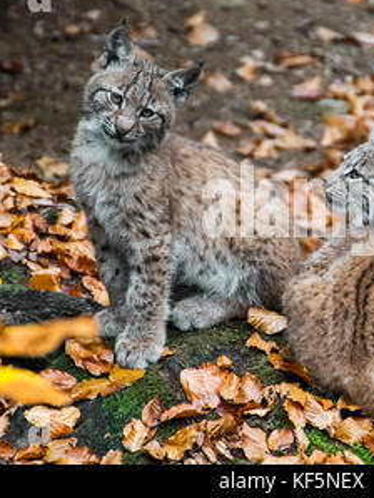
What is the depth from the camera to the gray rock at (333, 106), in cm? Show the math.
Opposite edges: (317, 105), (348, 106)
Physical size parallel to the image plane ≈ 34.8 cm
Apparent size = √((348 − 317)² + (106 − 105)²) = 31 px
Focal length ≈ 740 px
Depth = focal length × physical size / apparent size = 740 × 34.8 / 31 = 830.7 cm
